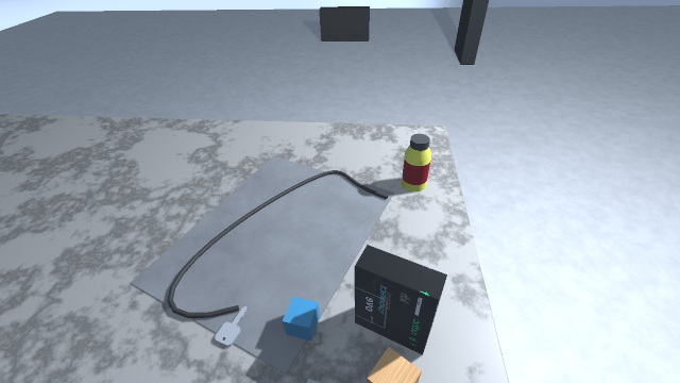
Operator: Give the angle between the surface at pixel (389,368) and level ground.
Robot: 0 degrees
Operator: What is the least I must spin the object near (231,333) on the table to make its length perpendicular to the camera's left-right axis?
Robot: 25 degrees
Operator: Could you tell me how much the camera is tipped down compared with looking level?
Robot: 41 degrees
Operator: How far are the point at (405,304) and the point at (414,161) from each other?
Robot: 0.267 m
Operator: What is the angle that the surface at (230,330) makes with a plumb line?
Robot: 89 degrees
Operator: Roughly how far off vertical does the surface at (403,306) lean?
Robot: 0 degrees
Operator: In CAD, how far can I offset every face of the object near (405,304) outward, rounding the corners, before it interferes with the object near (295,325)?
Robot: 0.043 m
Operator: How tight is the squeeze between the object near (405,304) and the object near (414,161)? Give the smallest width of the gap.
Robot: 0.226 m
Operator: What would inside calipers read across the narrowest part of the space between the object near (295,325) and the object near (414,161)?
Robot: 0.269 m
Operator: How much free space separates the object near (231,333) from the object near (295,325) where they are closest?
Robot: 0.054 m
